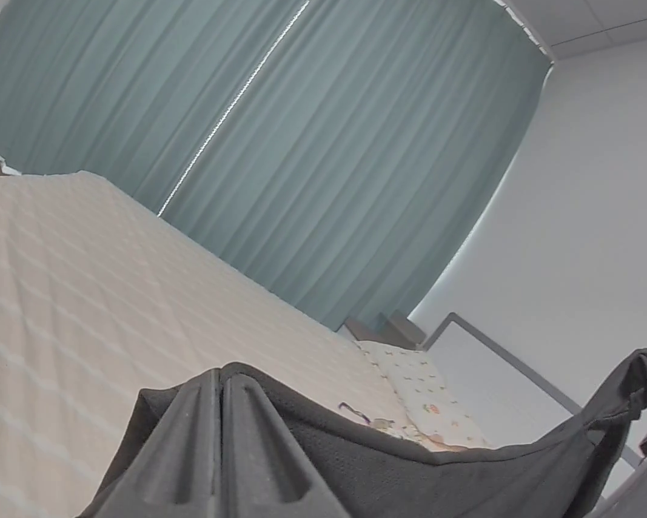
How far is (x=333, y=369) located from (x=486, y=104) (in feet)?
6.267

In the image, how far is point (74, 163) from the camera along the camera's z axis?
4.334 ft

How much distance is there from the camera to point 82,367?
35.9 cm

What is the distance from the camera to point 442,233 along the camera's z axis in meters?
2.100

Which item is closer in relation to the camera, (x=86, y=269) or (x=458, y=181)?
(x=86, y=269)

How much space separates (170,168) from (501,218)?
2022 millimetres

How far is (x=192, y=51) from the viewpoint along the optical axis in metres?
1.352

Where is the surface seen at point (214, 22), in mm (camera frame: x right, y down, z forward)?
(-505, -1282, 1339)

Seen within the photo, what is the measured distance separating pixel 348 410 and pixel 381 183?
51.93 inches

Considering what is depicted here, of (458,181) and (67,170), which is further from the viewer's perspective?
(458,181)

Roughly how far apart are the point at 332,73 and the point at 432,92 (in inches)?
25.51

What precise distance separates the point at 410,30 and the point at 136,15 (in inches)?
64.14

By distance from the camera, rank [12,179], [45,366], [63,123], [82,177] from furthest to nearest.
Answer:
[63,123], [82,177], [12,179], [45,366]

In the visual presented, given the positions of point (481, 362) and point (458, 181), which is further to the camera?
point (458, 181)

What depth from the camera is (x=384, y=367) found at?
151.9cm

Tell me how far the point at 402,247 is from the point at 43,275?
1908mm

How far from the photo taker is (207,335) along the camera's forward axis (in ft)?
2.395

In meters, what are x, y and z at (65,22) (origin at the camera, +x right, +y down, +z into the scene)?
(-1.363, -1.351, 1.048)

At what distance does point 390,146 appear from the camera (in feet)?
5.994

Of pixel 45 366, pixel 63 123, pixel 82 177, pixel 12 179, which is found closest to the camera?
pixel 45 366

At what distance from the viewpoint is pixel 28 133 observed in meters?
1.172

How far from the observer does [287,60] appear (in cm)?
151.9

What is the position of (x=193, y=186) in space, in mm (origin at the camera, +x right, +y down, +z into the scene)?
(-690, -391, 1570)
